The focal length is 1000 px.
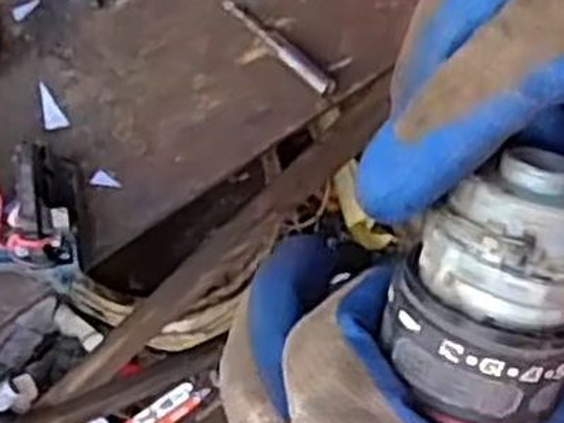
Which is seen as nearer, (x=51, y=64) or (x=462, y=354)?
(x=462, y=354)

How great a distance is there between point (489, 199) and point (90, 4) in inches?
18.01

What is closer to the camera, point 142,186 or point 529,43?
point 529,43

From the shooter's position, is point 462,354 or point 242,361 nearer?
point 462,354

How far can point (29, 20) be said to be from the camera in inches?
24.69

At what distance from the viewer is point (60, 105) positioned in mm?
608

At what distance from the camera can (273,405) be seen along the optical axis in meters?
0.251

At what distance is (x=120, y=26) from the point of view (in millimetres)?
633

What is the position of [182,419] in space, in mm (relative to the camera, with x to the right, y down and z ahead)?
(-144, 302, 1431)

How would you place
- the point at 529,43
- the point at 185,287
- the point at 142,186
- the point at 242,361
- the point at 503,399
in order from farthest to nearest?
the point at 185,287
the point at 142,186
the point at 242,361
the point at 503,399
the point at 529,43

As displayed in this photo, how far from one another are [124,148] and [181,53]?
73 millimetres

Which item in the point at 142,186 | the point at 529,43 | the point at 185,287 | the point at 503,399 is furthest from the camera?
the point at 185,287

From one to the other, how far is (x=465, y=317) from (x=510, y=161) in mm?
37

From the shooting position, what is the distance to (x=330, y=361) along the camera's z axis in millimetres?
235

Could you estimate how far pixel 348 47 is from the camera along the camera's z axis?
0.639 metres

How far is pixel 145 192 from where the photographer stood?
23.55 inches

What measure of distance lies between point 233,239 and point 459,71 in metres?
0.665

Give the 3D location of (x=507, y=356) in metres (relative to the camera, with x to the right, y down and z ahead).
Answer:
(0.051, 0.033, 0.226)

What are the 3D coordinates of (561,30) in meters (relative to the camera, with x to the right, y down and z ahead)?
(0.055, -0.035, 0.206)

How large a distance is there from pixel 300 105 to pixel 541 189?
0.397 metres

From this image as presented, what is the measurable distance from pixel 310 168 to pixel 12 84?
316 mm

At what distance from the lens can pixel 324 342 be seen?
9.45 inches

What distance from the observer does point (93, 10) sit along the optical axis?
63.3 cm
